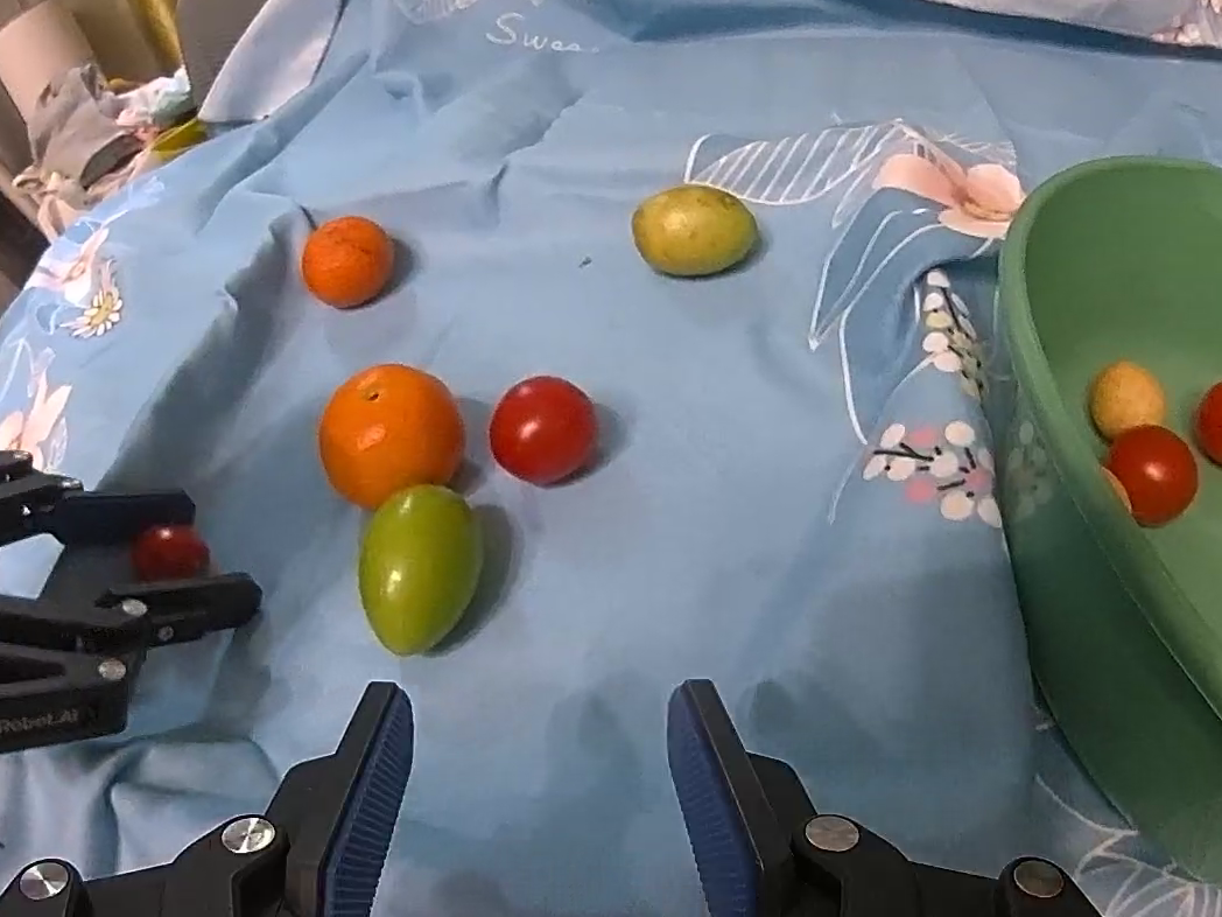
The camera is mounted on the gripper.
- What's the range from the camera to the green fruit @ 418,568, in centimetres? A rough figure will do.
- roughly 18 cm
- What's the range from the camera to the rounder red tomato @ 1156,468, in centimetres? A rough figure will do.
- roughly 14 cm
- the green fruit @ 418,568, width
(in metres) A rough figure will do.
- roughly 0.03 m
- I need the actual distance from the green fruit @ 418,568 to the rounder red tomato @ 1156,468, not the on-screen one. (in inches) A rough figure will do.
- roughly 8 in
